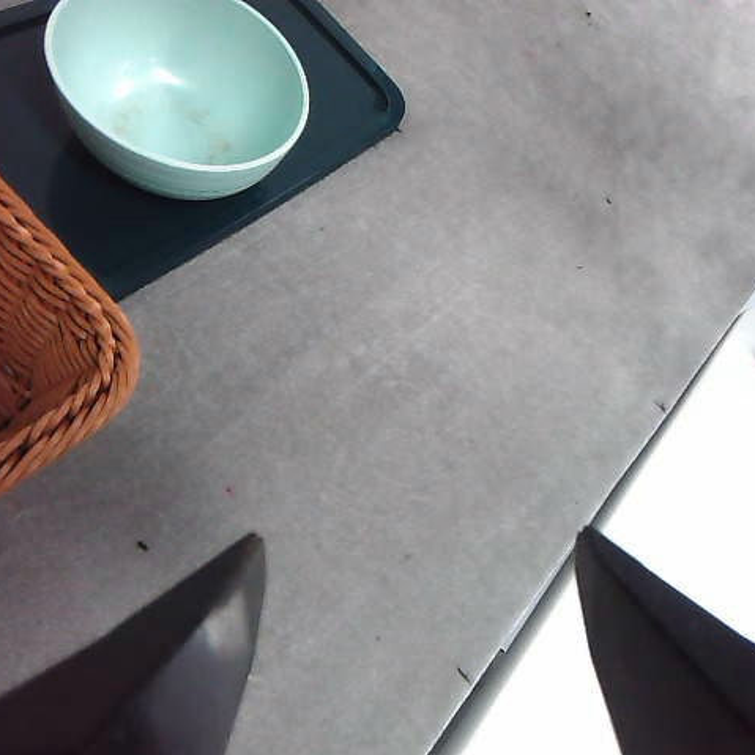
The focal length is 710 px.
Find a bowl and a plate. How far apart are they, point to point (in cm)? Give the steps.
Bowl: pixel (177, 93), depth: about 39.8 cm
Plate: pixel (350, 87), depth: about 46.3 cm
Gap in the image plane: about 9.4 cm
Depth gap = 46.3 - 39.8 = 6.5 cm
Total distance = sqrt(gap in the image plane^2 + depth gap^2) = sqrt(9.4^2 + 6.5^2) = 11.4 cm
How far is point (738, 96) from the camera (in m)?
0.663
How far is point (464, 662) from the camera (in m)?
0.343
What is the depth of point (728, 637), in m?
0.085
